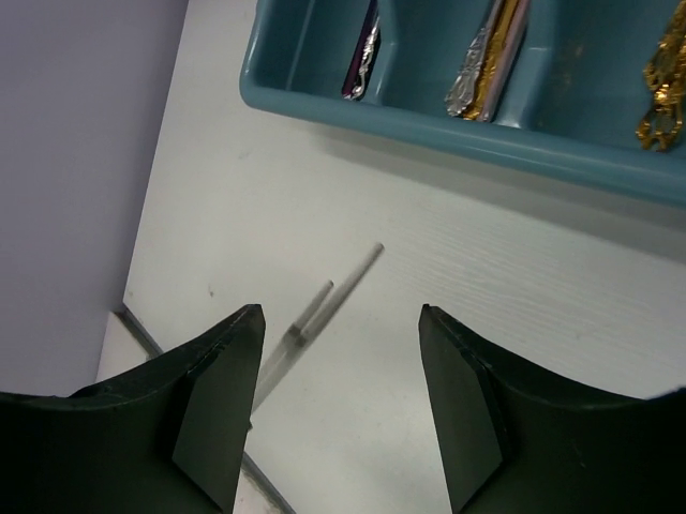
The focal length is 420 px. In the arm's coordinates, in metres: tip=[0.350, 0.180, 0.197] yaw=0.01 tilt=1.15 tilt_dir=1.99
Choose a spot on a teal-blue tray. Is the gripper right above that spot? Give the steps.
Teal-blue tray: at (575, 101)
Spot straight below the gripper: (529, 313)
Offset right in the picture ~ 0.044 m
Offset up in the picture ~ 0.131 m
Picture right, in the arm's axes = (cos(yaw), sin(yaw)) = (cos(0.01), sin(0.01)) = (1.000, 0.010)
Picture up, in the arm's axes = (-sin(yaw), cos(yaw)) = (-0.010, 1.000)
Move = offset right * picture right + offset up * picture up = 0.044 * (1.000, 0.010) + 0.131 * (-0.010, 1.000) = (0.043, 0.131) m
Goal = tip + move = (0.350, 0.180) + (0.043, 0.131) = (0.393, 0.311) m
Distance to move = sqrt(0.043**2 + 0.131**2) = 0.138 m
Lined up (within 0.02 m)? 0.138 >= 0.02, so no
